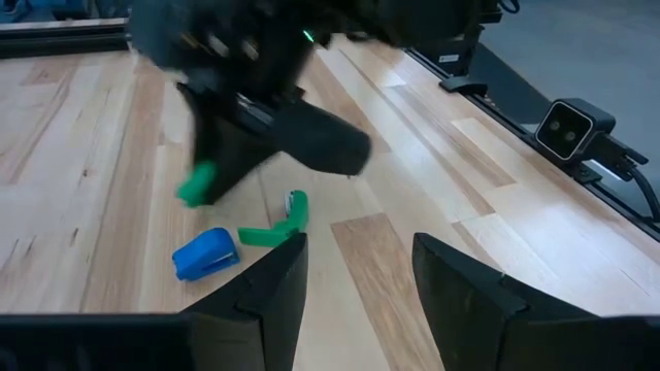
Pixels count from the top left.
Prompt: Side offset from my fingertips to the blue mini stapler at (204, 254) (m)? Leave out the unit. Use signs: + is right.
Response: -0.090

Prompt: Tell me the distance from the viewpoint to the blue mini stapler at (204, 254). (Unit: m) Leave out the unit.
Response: 0.209

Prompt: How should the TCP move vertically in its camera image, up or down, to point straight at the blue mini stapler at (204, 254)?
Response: down

